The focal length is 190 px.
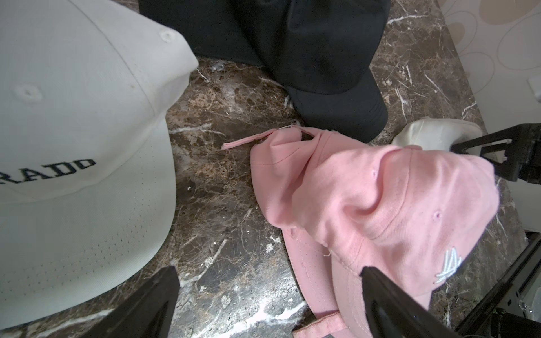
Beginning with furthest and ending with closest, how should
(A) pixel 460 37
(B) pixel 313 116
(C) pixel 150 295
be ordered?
(A) pixel 460 37 > (B) pixel 313 116 > (C) pixel 150 295

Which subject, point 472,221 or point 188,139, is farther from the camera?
point 188,139

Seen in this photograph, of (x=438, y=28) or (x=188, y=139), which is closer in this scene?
(x=188, y=139)

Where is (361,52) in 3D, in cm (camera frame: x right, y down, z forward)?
(10.3, -12.0, 21.0)

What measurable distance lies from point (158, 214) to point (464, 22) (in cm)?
80.6

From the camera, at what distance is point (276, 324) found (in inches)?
7.75

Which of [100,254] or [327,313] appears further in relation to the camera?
[327,313]

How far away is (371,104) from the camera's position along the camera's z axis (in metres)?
0.280

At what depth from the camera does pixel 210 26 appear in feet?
0.658

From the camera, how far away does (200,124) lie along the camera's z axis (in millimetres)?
205

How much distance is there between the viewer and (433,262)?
0.139m

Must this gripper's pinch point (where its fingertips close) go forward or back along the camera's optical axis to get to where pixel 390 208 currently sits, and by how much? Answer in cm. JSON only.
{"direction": "forward", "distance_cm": 3.3}

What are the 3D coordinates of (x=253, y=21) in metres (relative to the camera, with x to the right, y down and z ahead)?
(-0.015, -0.136, 0.187)

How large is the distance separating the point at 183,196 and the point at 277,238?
0.359ft

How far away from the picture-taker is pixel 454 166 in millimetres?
135

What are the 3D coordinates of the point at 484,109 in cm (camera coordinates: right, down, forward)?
(57.3, -14.5, 49.9)

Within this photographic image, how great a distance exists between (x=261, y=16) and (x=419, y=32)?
448 millimetres

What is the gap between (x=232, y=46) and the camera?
204mm

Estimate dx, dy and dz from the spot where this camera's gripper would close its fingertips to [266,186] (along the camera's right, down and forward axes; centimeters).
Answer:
(-0.2, -3.3, 9.4)

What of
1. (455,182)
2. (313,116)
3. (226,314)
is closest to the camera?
(455,182)

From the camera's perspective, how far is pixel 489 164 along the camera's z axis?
0.153 metres

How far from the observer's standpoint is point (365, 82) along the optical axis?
283 millimetres

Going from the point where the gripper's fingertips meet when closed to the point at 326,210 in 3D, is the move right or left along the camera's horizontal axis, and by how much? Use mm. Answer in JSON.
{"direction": "right", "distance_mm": 44}

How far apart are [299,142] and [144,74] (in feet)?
0.413

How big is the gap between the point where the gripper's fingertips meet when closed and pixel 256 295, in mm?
124

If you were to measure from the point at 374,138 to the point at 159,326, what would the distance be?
0.330 m

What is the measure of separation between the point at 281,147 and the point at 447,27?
62.2cm
